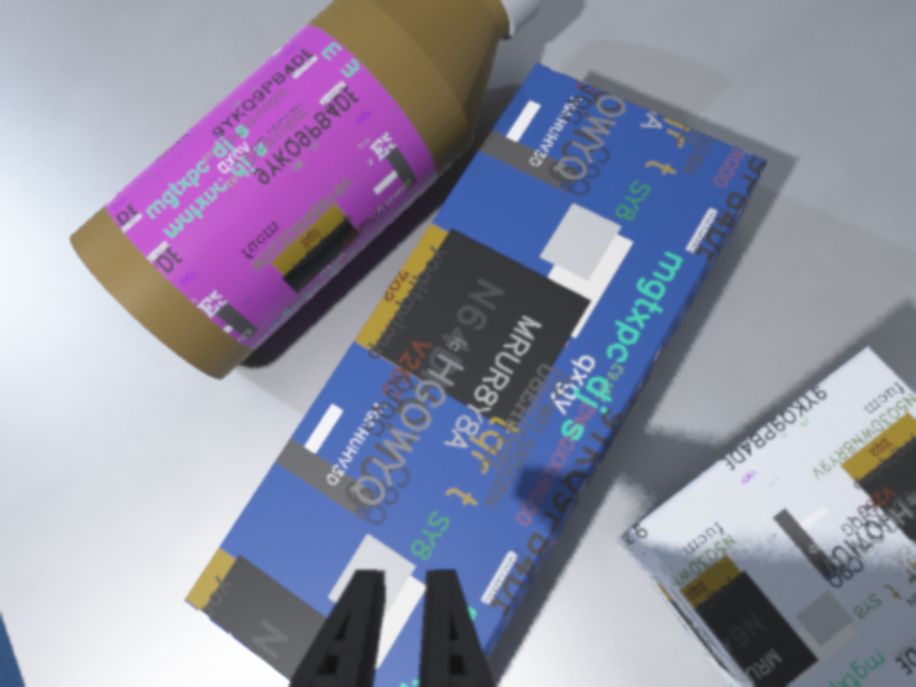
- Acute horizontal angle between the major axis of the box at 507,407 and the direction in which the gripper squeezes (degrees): 58
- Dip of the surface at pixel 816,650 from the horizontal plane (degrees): 0
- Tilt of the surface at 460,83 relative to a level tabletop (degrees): 66
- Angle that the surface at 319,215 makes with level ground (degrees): 59
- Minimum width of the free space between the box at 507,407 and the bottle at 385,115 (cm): 1
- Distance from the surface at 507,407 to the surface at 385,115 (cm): 10
